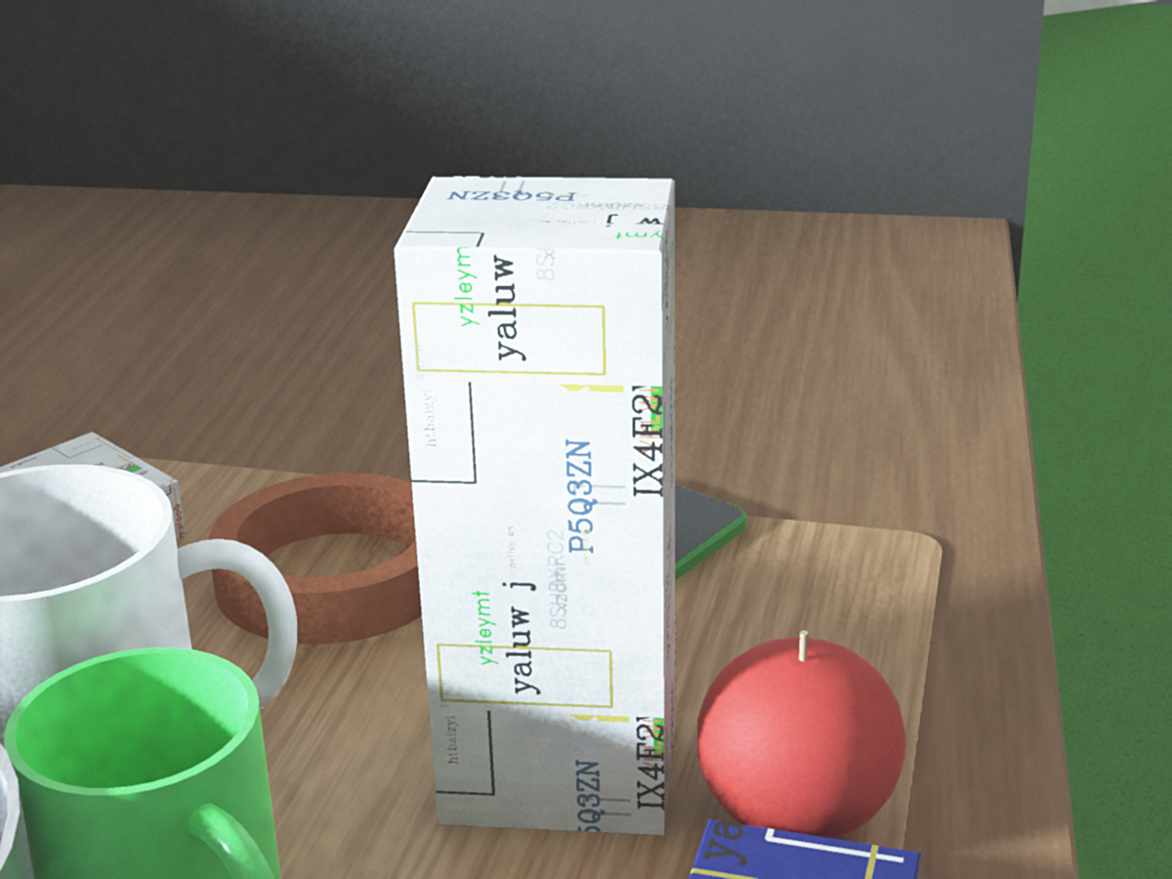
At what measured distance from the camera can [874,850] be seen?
0.569 metres

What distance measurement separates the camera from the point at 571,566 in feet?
1.889

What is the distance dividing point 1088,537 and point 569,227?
77.55 inches

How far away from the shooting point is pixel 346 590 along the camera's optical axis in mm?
721

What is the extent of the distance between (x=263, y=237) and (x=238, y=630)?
0.454 metres

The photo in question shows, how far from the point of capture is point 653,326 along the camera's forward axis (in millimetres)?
536

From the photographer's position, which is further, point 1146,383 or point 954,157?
point 1146,383

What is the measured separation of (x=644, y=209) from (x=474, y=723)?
179mm

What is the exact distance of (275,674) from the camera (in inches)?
25.31

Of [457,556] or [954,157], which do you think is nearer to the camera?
[457,556]

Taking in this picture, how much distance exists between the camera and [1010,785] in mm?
645

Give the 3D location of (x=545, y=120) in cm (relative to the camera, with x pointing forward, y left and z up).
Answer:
(116.1, 2.6, 20.1)

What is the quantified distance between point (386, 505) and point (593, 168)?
1.427 feet

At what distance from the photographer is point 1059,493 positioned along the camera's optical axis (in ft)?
8.191

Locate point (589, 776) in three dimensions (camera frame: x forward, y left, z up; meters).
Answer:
(0.613, -0.001, -0.112)

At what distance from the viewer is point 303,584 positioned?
0.725 meters

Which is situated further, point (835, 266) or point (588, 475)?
point (835, 266)
